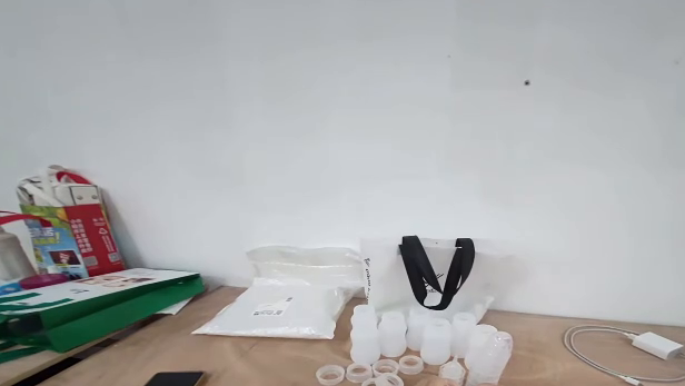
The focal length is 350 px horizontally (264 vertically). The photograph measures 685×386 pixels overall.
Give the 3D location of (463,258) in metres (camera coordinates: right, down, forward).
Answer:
(0.206, 0.141, 0.572)

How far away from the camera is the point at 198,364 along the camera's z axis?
1.904 ft

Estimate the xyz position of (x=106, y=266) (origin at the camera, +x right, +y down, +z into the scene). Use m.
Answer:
(-0.582, 0.248, 0.957)

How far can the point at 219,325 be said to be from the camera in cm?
69.0

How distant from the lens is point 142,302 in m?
0.79

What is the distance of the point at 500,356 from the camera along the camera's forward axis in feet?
1.32

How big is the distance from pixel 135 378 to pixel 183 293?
325 millimetres

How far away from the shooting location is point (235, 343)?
0.64 m

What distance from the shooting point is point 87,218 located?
95.0cm

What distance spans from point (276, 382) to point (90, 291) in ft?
1.60

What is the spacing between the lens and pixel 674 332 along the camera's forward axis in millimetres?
570

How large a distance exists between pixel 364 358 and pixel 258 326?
237 millimetres

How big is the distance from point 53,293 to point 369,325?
25.05 inches

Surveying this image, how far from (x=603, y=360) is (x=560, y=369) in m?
0.09

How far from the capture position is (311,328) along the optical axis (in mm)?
623

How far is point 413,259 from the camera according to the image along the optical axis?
0.56 m

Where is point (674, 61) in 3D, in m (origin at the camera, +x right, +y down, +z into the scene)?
(0.538, -0.281, 0.594)

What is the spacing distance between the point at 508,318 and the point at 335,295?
1.293 ft
